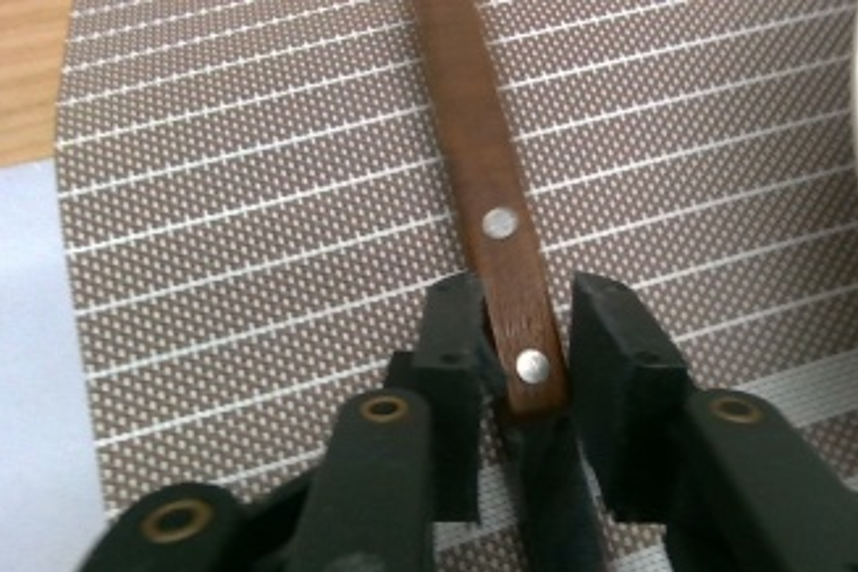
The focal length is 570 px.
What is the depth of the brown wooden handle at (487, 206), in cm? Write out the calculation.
Physical size ≈ 1.2 cm
Edge pixels: (457, 214), (523, 197)
Size in the image = √((523 - 457)² + (214 - 197)²) = 68 px
Distance from the camera = focal length × physical size / size in the image = 570 × 1.2 / 68 = 10.1 cm
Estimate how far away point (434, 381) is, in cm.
7.6
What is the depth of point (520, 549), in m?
0.10
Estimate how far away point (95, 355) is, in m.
0.11
